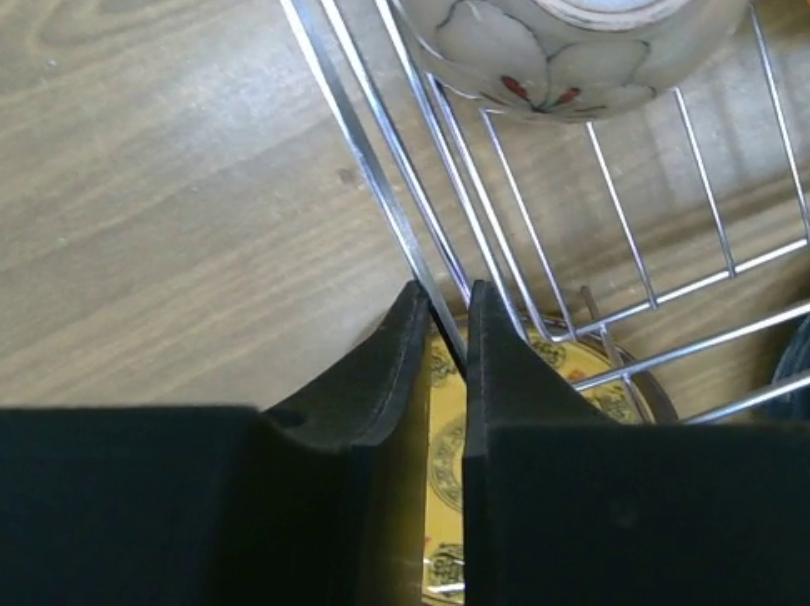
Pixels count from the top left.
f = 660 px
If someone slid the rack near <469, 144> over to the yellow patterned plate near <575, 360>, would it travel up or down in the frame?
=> down
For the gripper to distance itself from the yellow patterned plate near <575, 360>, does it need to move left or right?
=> left
